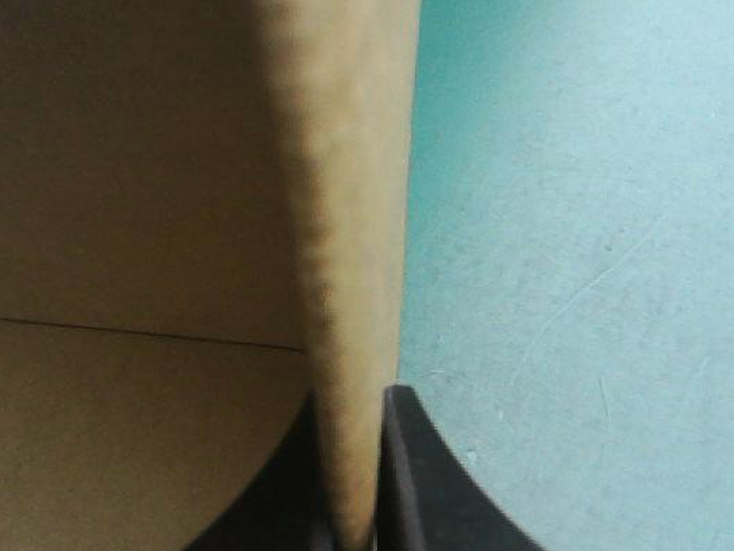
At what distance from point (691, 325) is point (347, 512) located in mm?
187

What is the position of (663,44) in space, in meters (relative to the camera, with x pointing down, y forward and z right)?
(-0.102, 0.306, 0.130)

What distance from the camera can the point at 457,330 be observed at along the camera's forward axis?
0.782ft

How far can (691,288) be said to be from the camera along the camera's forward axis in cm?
24.4

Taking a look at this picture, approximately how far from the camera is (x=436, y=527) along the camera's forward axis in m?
0.08

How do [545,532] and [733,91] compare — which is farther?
[733,91]

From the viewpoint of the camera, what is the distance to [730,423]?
21.9 centimetres

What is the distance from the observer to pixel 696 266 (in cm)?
24.8

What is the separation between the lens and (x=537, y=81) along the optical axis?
29.7 cm

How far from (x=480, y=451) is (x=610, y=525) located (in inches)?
1.62

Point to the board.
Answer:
(343, 232)

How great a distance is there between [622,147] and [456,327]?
106 mm

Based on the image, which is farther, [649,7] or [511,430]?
[649,7]

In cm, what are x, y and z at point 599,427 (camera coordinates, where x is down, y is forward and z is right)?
(4.7, 22.0, 7.2)

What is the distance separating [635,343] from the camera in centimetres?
23.4

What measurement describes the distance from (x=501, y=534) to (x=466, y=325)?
0.538 ft

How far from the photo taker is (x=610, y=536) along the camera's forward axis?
0.20 meters
